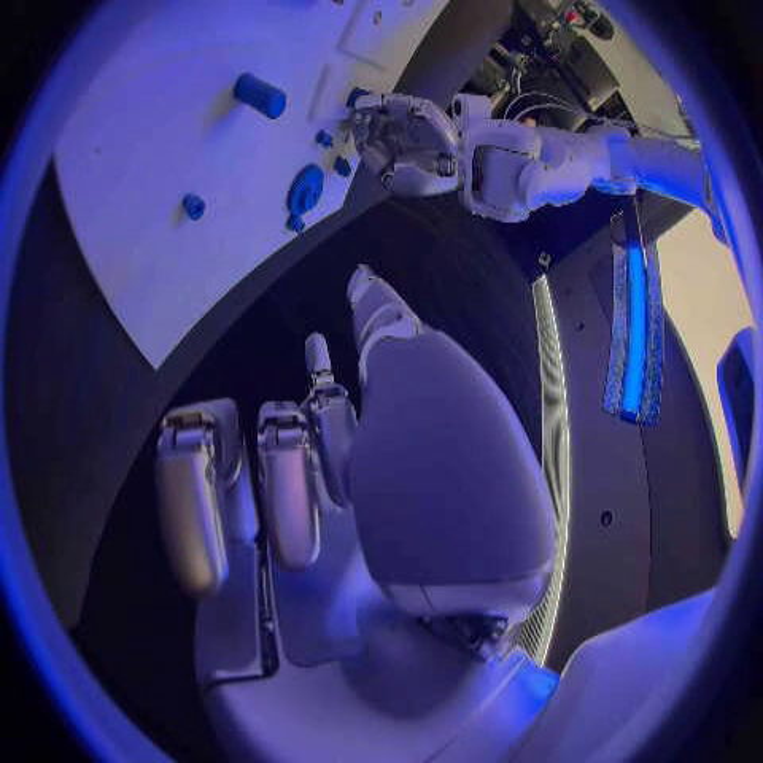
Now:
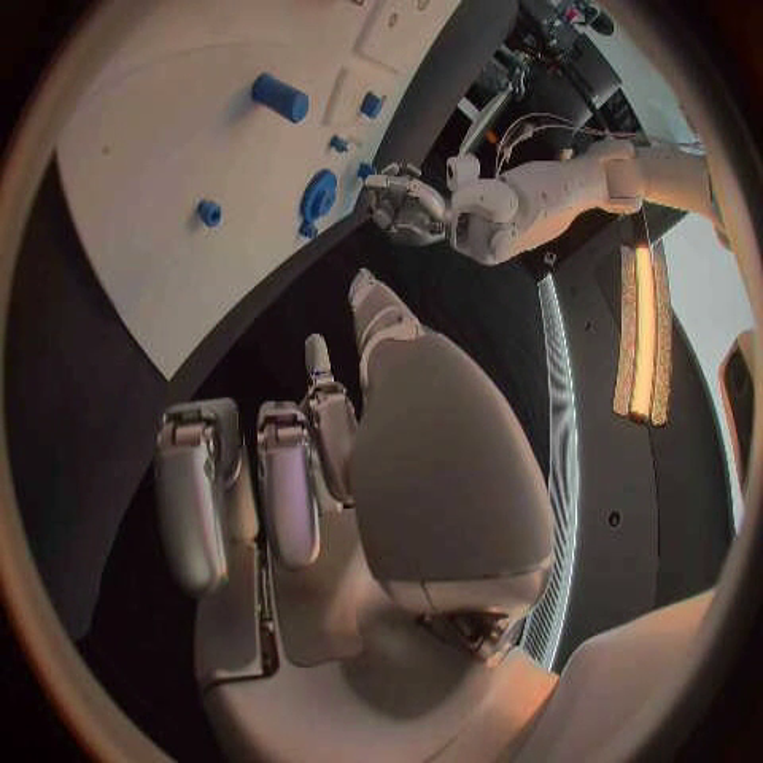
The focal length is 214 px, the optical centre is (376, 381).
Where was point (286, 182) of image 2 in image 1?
[272, 176]
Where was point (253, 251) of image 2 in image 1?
[240, 244]
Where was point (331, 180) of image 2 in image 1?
[318, 175]
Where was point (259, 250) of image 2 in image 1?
[246, 243]
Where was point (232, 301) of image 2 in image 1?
[219, 292]
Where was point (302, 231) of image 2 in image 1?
[289, 225]
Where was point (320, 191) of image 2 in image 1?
[306, 185]
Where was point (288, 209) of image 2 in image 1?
[274, 202]
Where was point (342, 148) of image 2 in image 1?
[328, 143]
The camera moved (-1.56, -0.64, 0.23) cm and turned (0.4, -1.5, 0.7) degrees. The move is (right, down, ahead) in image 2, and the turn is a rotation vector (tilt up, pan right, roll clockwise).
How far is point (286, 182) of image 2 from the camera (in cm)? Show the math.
Match in image 1: (272, 176)
Lens distortion: too large to triangulate
Depth by eye: about 17.4 cm
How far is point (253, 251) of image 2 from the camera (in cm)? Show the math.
Match in image 1: (240, 244)
Lens distortion: too large to triangulate
Depth by eye: about 20.2 cm
